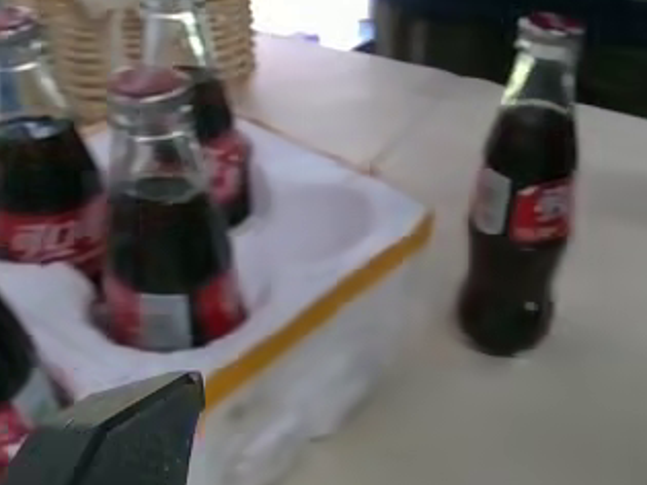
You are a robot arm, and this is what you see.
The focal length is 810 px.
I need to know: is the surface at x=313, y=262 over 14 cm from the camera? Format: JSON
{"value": true}
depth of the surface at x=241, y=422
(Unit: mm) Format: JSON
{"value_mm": 316}
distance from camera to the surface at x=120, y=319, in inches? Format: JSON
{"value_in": 12.0}
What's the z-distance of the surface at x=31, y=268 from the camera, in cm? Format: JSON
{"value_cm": 33.4}
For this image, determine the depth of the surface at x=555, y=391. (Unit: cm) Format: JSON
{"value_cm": 41.4}
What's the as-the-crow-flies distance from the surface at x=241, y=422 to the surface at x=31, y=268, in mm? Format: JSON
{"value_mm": 103}
